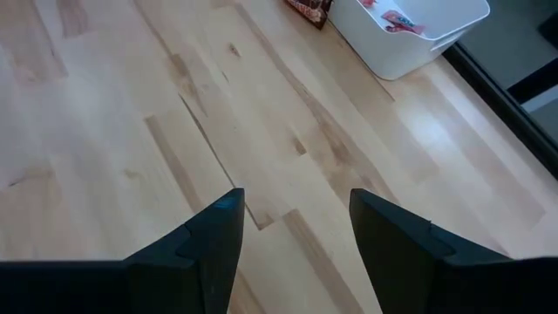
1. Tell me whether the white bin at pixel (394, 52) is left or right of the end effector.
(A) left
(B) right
B
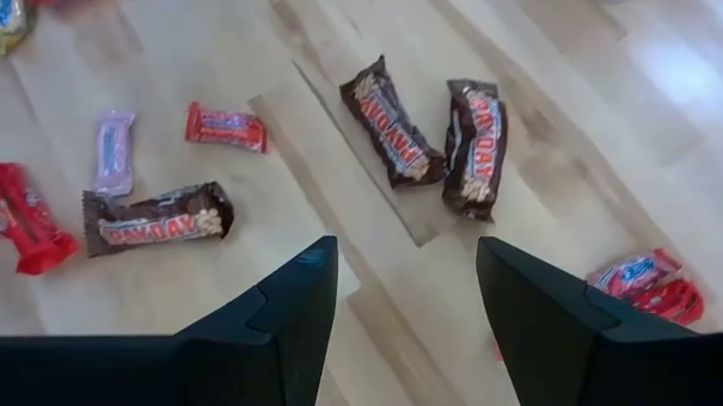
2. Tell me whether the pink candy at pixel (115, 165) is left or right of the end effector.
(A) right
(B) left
B
